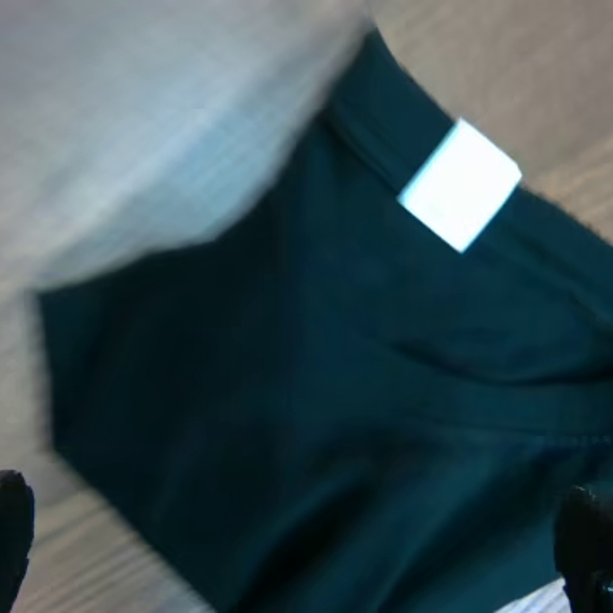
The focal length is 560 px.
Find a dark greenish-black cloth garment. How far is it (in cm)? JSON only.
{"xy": [348, 390], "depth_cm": 26.2}
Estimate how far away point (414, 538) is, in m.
0.263
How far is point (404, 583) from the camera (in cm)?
26.5
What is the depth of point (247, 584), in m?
0.259
